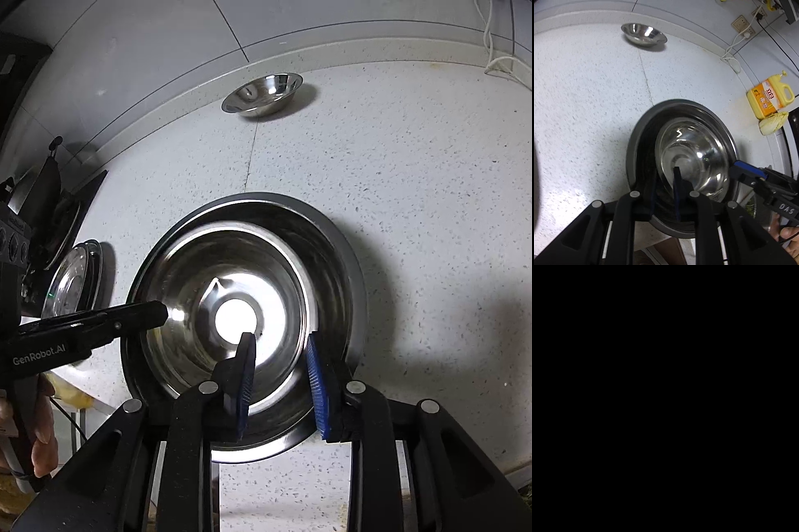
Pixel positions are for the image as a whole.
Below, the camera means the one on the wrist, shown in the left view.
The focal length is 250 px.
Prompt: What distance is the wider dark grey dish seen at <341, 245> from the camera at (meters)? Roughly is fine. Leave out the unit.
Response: 0.13

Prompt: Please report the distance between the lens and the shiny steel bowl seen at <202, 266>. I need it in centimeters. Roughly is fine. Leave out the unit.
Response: 19

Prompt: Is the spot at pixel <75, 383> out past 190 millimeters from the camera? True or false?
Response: True

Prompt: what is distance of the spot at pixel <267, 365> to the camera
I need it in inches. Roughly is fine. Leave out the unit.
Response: 6

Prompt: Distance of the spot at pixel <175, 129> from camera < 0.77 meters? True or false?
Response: True

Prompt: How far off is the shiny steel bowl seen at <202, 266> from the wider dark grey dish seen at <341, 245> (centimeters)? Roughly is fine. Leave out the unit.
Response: 10

